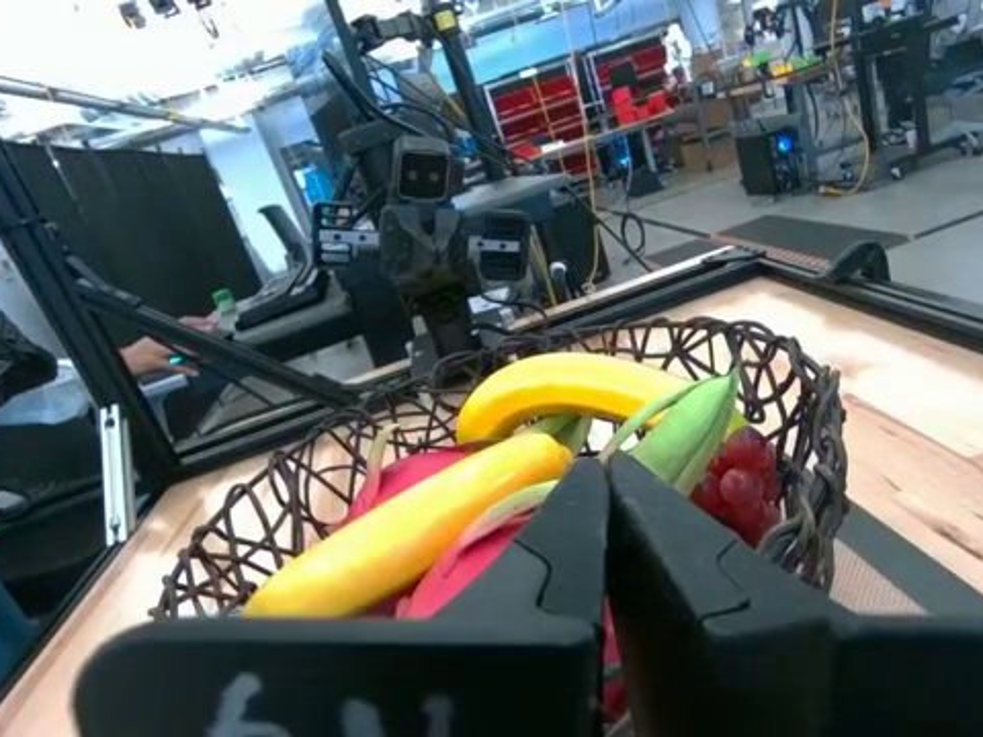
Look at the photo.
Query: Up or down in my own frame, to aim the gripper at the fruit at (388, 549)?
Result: It's down in the gripper's frame.
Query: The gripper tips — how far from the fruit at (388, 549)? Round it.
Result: 8 inches away.
